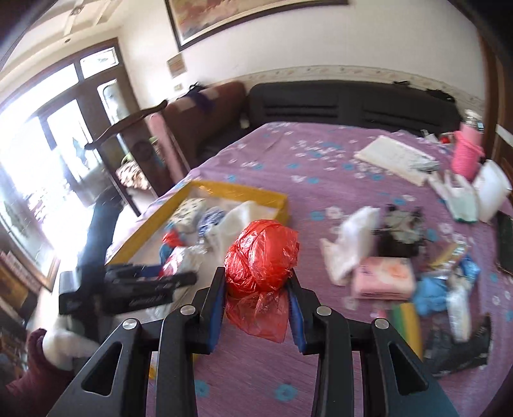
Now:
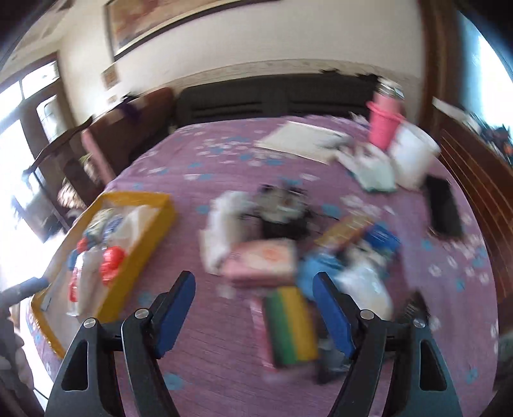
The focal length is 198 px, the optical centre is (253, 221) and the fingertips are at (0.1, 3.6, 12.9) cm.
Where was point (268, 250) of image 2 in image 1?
[393, 267]
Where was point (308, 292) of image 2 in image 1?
[421, 309]
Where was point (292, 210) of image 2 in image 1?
[414, 233]
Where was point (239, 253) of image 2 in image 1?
[367, 267]
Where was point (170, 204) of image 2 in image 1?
[286, 205]
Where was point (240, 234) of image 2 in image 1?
[368, 248]
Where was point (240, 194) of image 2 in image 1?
[377, 212]
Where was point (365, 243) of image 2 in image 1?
[460, 269]
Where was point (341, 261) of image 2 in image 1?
[446, 284]
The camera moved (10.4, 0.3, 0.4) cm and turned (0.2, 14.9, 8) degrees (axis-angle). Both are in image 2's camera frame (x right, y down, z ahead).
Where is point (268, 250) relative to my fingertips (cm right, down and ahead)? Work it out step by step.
Match in image 1: (393, 267)
Lens distortion: too large to triangulate
Depth by eye ≈ 22.3 cm
Right of the camera = (x - centre x) · depth / focal length = (268 - 253) · 22.3 / 198 = 1.7 cm
Down from the camera = (y - centre y) · depth / focal length = (250 - 221) · 22.3 / 198 = 3.3 cm
Offset = (right, down, depth) - fingertips = (1.7, 3.3, 22.3) - (0.1, 3.6, 12.9) = (1.6, -0.3, 9.4) cm
Between the fingers? no
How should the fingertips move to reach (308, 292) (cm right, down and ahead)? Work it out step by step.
Match in image 1: (421, 309)
Lens distortion: too large to triangulate
Depth by eye ≈ 18.8 cm
Right of the camera ≈ 5.7 cm
Down from the camera ≈ 7.3 cm
Offset = (right, down, depth) - fingertips = (5.7, 7.3, 18.8) - (0.1, 3.6, 12.9) = (5.6, 3.7, 5.9) cm
Between the fingers? no
